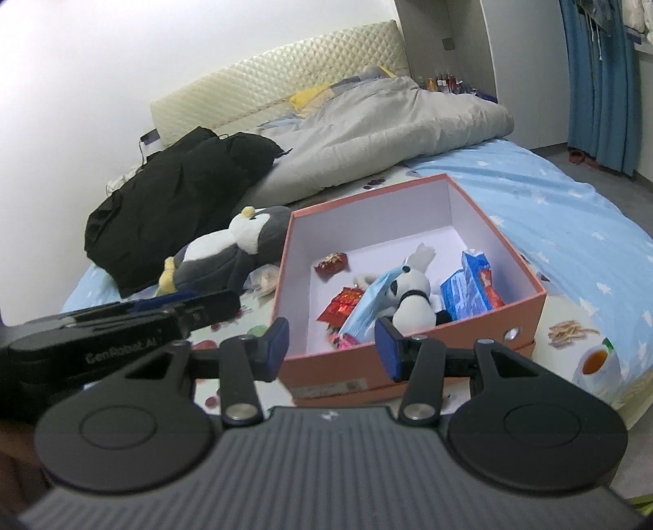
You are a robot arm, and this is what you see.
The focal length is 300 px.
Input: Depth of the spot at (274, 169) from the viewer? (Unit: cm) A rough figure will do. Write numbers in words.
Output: Seventy-eight centimetres.
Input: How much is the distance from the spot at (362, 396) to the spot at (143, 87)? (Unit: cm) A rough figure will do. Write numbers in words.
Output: Two hundred forty centimetres.
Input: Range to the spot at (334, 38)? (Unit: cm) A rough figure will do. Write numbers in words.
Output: One hundred fifty-nine centimetres.
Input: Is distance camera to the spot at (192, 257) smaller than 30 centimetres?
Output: No.
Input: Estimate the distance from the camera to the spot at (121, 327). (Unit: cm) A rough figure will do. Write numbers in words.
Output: Ten centimetres.
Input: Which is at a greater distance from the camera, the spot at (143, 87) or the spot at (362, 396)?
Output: The spot at (143, 87).
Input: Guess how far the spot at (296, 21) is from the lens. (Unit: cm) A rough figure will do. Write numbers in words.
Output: One hundred fifty-seven centimetres.
